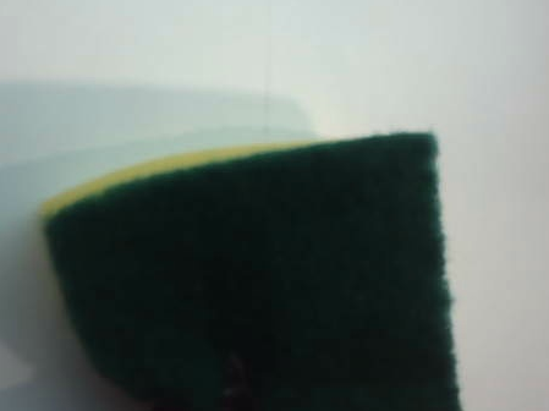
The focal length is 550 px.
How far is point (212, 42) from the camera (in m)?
0.119
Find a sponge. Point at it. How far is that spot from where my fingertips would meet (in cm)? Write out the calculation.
Where the fingertips would meet: at (208, 386), depth ≈ 9.5 cm
Sponge: at (289, 261), depth ≈ 8.9 cm
Forward = object depth - fingertip depth = 8.9 - 9.5 = -0.6 cm
Right of the fingertips ≈ 1.4 cm
Down from the fingertips ≈ -2.2 cm
Straight-line distance = sqrt(forward^2 + right^2 + down^2) = sqrt((-0.6)^2 + 1.4^2 + (-2.2)^2) = 2.7 cm
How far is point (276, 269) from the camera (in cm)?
8.8
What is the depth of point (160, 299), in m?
0.090
